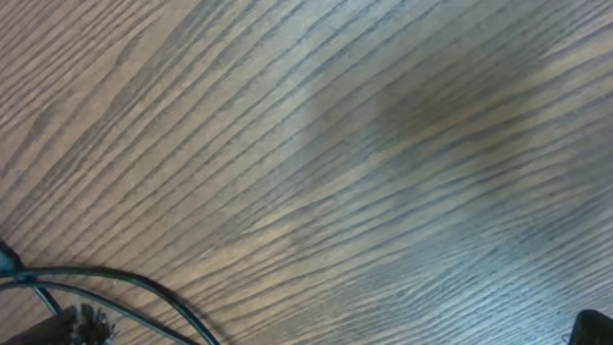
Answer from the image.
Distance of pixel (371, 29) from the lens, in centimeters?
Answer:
Pixel (371, 29) sits about 22.3cm away.
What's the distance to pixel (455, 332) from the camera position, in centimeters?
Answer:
Somewhere near 25.6cm.
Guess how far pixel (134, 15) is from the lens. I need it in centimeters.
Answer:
Roughly 25.1cm.
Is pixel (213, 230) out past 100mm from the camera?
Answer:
Yes
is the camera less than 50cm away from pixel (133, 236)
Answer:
Yes
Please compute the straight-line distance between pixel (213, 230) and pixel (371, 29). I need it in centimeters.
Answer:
Around 14.4cm, point to point.
